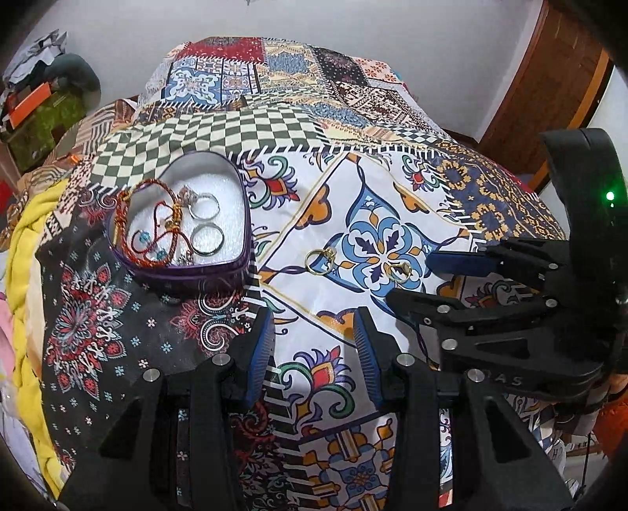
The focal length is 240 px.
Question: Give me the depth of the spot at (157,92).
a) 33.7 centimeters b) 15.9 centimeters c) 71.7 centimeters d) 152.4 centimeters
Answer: a

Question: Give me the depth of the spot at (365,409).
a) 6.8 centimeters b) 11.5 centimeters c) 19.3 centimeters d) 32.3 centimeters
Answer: b

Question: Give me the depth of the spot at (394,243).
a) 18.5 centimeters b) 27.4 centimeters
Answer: a

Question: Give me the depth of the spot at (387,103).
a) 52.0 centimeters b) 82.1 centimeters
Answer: a

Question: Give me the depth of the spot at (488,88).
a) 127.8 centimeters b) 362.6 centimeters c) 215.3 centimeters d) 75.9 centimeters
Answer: a

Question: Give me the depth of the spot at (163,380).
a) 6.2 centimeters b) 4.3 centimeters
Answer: a

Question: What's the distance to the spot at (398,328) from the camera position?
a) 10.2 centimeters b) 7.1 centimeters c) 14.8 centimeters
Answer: c

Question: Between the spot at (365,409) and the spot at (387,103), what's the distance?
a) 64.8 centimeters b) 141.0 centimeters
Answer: a

